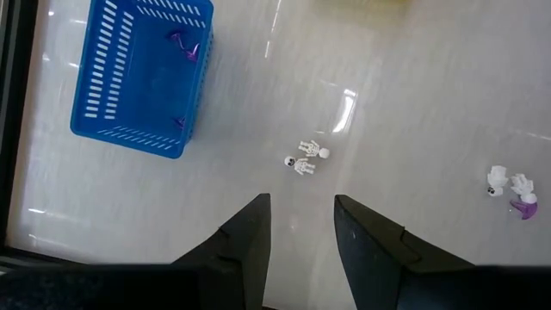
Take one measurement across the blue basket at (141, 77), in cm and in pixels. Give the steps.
Real span ≈ 11.7 cm
Edges: (81, 59), (202, 81)
Span in the image = √((202 − 81)² + (81 − 59)²) = 123 px
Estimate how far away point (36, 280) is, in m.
0.035
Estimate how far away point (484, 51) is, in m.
0.304
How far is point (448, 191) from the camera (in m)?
0.320
